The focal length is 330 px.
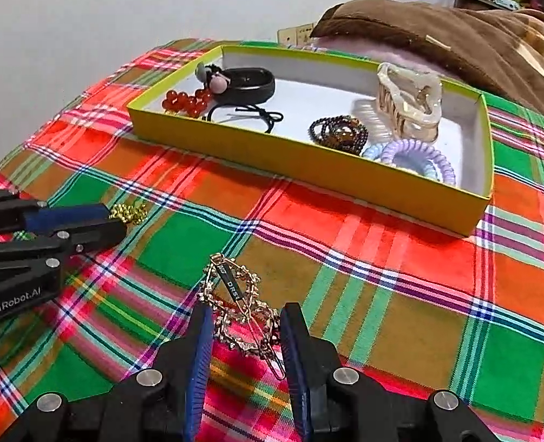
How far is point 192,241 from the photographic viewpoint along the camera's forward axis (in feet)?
0.628

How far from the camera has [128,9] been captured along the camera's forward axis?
2.381 feet

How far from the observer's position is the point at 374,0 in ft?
1.543

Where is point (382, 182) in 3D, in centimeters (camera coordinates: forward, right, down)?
(18.5, 6.4, -2.3)

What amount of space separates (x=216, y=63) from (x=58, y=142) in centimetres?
19.2

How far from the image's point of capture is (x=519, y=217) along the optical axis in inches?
7.34

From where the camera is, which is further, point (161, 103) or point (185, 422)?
point (161, 103)

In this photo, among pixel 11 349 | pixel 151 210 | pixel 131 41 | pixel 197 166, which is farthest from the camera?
pixel 131 41

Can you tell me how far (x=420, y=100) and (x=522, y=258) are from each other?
0.457 ft

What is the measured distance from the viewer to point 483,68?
0.363 metres

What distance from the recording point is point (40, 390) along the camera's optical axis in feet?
0.418

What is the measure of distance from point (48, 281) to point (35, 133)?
300 mm

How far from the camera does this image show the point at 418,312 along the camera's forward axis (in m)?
0.152

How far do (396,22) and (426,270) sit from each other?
0.420m

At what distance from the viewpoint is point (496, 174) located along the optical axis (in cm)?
21.8

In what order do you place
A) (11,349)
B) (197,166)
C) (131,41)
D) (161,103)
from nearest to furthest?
(11,349), (197,166), (161,103), (131,41)

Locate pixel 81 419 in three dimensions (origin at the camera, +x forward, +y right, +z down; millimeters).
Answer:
(60, -45, 48)

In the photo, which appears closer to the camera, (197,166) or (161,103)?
(197,166)

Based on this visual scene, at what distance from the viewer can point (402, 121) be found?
0.219 metres

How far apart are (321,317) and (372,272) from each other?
0.038m

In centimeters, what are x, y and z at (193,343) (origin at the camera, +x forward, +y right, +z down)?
(9.1, -2.3, 3.6)

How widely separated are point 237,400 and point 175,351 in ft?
0.200

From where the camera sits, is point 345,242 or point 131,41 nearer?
point 345,242
